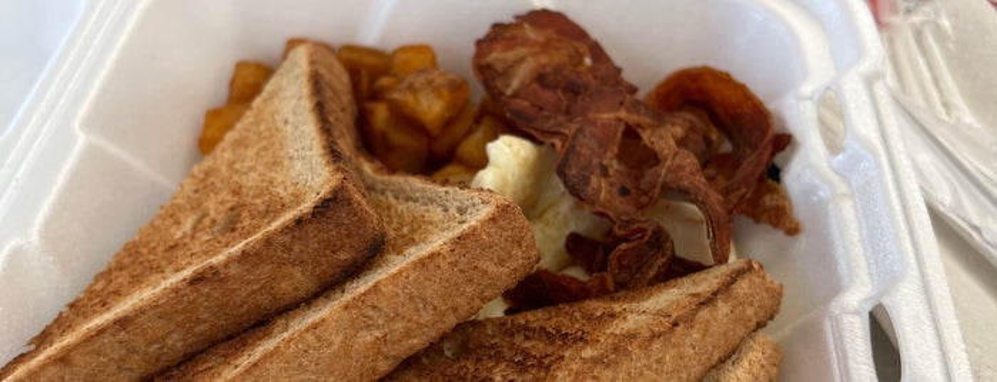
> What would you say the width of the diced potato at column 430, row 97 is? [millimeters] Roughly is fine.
about 21 millimeters
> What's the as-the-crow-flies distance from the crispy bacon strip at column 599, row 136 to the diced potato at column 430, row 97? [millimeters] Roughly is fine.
about 46 millimeters
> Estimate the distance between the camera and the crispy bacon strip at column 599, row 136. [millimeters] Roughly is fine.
about 308 millimeters
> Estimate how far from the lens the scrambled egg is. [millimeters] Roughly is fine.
about 316 millimeters
